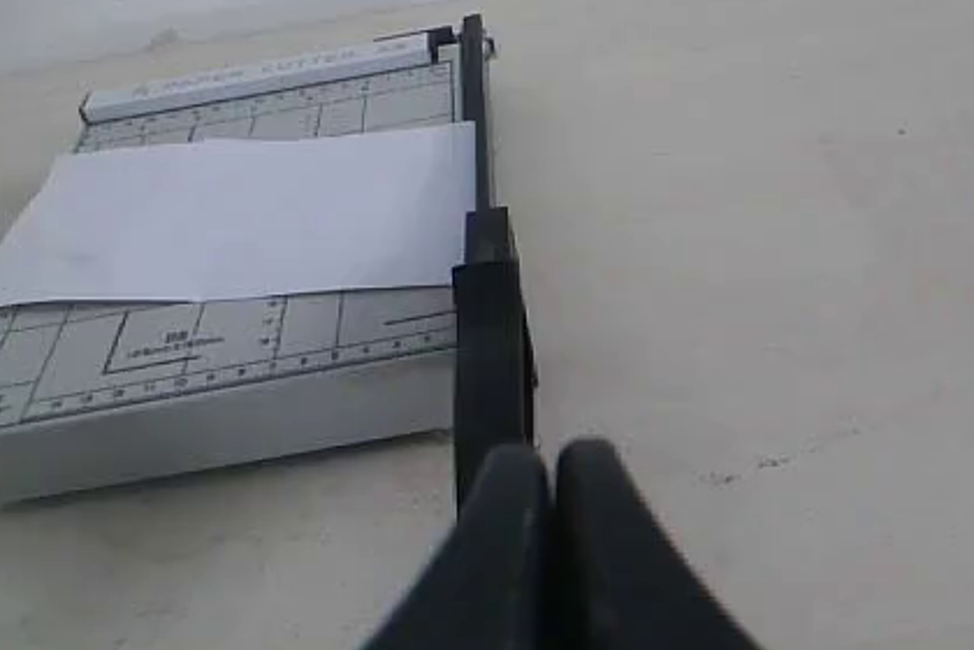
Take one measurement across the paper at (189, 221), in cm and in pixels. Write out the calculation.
Physical span ~ 18.9 cm
Edge pixels: (7, 233), (472, 203)
Span in pixels = sqrt((472 - 7)**2 + (233 - 203)**2) = 466 px
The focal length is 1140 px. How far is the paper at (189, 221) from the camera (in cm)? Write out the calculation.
Depth = focal length * physical span / span in pixels = 1140 * 18.9 / 466 = 46.2 cm
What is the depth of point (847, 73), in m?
0.530
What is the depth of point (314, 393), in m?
0.359
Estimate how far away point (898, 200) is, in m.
0.443
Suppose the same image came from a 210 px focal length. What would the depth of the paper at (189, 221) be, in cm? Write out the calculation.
Depth = focal length * physical span / span in pixels = 210 * 18.9 / 466 = 8.5 cm
